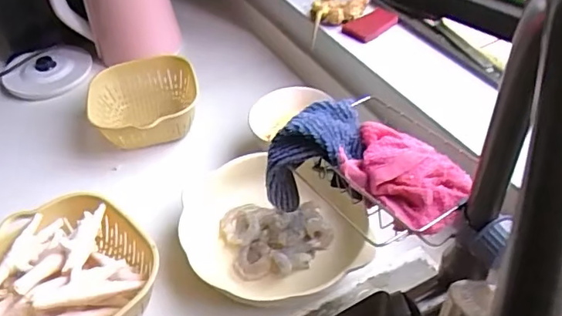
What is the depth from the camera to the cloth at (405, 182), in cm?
50.0
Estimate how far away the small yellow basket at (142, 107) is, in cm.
83.4
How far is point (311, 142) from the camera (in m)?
0.52
